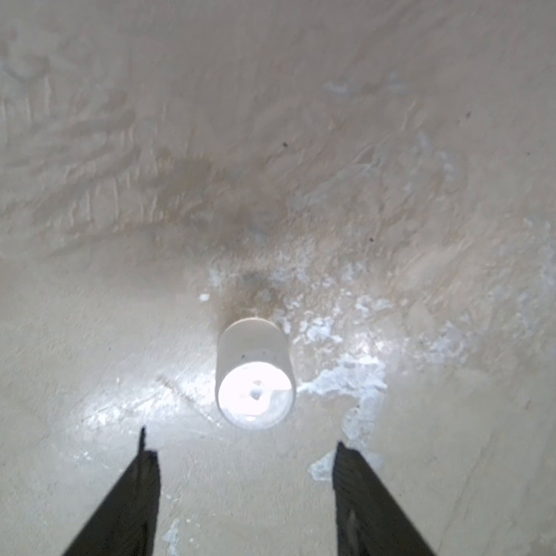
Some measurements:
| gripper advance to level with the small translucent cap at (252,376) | 2.4 centimetres. |
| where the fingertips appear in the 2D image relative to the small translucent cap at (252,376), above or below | Below. |
